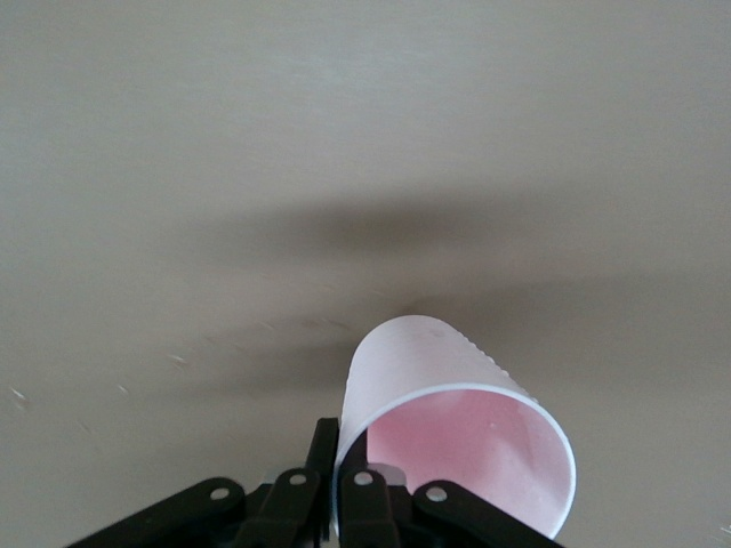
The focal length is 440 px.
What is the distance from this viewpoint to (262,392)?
256 millimetres

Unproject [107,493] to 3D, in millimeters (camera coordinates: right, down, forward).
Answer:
(-166, 136, 278)

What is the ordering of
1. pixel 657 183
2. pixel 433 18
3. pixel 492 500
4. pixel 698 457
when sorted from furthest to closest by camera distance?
1. pixel 698 457
2. pixel 657 183
3. pixel 433 18
4. pixel 492 500

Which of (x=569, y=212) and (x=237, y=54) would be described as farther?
(x=569, y=212)

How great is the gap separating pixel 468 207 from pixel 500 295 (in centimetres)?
5.1

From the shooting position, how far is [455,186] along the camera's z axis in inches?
8.74

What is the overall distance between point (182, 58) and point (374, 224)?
0.391 ft

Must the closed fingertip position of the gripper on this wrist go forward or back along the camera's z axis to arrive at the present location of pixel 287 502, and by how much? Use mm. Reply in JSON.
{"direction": "back", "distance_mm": 57}

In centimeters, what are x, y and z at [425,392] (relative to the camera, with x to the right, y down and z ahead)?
(1.6, 3.3, 12.8)

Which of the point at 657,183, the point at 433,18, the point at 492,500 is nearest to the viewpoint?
the point at 492,500

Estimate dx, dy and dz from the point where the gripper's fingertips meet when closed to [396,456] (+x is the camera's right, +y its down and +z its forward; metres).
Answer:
(0.023, 0.018, 0.037)

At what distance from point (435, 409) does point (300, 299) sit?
9.0 centimetres

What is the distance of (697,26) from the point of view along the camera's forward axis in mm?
200

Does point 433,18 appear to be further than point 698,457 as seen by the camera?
No

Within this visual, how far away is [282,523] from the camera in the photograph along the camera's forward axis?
0.093 metres

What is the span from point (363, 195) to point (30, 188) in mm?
170

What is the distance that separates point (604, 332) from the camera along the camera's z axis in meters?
0.244

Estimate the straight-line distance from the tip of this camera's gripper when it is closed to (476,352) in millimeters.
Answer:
65

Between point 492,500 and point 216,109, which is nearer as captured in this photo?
point 492,500

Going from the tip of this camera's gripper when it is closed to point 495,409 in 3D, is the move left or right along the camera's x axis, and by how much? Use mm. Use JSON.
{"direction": "right", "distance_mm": 64}

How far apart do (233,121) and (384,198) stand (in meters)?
0.082

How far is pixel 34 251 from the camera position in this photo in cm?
23.3

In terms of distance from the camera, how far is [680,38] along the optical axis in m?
0.202

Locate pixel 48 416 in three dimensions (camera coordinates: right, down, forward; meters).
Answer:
(-0.192, 0.082, 0.262)

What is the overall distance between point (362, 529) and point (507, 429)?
0.103 meters

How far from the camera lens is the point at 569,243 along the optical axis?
0.230 m

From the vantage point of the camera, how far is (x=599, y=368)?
9.86 inches
